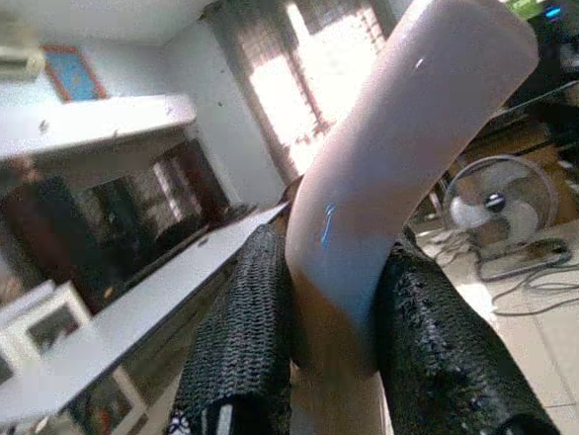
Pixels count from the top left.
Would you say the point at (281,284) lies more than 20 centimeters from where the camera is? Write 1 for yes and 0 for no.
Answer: 0
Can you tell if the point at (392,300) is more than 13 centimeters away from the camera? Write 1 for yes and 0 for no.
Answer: 0
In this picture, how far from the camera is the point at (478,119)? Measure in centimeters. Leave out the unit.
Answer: 7.0
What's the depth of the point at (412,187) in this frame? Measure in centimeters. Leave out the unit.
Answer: 7.0
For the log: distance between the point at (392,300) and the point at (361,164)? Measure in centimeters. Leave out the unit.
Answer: 2.4
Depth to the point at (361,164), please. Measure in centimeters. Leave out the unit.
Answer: 6.8
